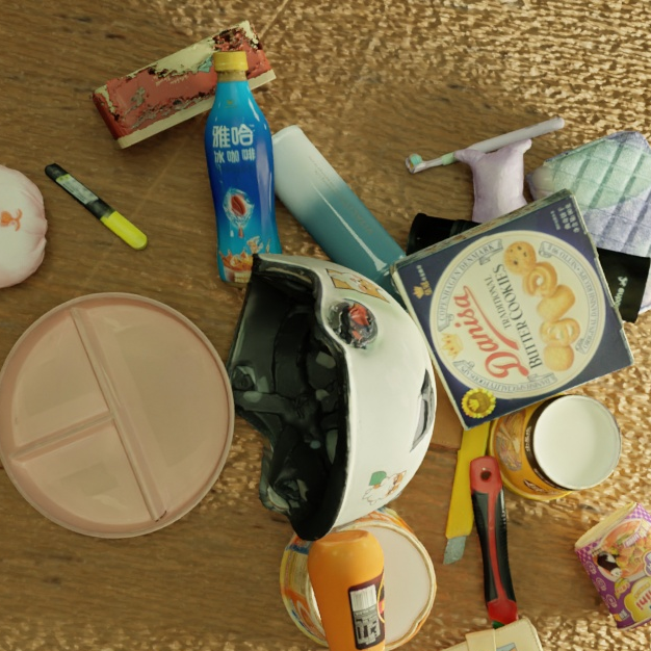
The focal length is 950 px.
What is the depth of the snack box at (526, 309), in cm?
91.3
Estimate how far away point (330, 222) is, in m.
0.926
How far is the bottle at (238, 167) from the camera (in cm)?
91.6
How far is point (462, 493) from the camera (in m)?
0.992
